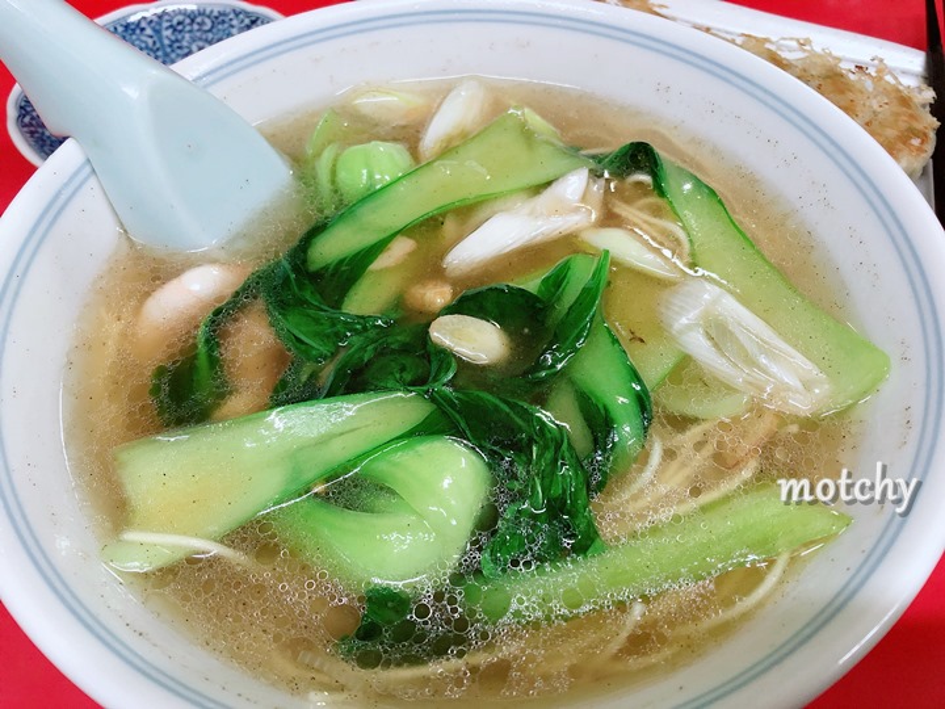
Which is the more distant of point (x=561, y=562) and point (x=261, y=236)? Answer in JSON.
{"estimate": "point (x=261, y=236)"}
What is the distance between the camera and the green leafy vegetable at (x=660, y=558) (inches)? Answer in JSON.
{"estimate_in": 8.9}
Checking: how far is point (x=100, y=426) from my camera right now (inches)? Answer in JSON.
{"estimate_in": 9.8}
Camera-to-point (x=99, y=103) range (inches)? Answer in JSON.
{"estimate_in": 10.0}
